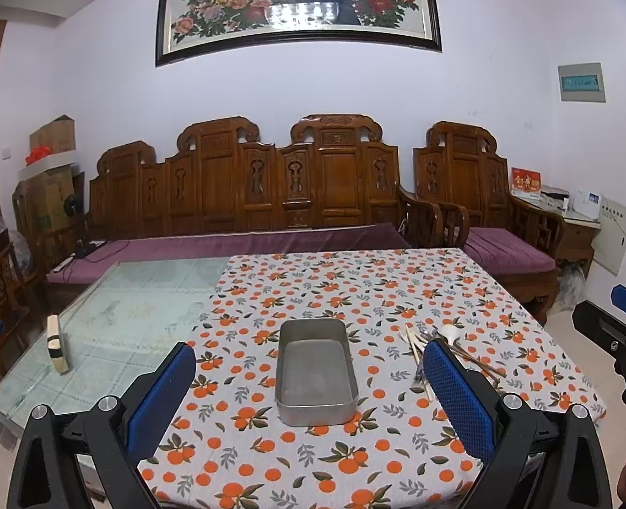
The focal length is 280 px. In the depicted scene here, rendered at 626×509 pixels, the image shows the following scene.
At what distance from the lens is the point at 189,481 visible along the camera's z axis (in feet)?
0.859

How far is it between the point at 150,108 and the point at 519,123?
2505 mm

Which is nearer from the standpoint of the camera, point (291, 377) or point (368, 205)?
point (291, 377)

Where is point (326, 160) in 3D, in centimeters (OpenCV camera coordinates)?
(8.0, -53.1, 153.8)

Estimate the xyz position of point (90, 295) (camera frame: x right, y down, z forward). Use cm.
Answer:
(-75.3, 13.0, 72.7)

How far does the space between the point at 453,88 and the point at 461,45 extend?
0.355m

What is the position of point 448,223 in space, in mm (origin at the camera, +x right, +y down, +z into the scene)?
(619, -144, 1176)

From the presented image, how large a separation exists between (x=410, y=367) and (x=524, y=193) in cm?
175.3

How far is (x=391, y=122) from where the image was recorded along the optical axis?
1.499 meters

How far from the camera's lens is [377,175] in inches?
60.88

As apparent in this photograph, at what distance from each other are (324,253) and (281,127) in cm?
95.0

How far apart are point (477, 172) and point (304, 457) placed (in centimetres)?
179.1

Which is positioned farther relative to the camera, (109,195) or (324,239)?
(109,195)

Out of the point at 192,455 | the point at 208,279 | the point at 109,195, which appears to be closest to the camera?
the point at 192,455

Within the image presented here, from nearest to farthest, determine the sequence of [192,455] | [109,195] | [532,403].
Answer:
[192,455] → [532,403] → [109,195]

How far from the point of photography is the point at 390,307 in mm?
656

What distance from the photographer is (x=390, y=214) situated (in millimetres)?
1573

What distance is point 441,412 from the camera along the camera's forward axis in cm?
36.6

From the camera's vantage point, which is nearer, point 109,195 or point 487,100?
point 487,100

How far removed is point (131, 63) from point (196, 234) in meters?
1.353

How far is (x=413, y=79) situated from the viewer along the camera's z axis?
1.393m

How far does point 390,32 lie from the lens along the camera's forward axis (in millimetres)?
1267

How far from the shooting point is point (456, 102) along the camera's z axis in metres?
1.425
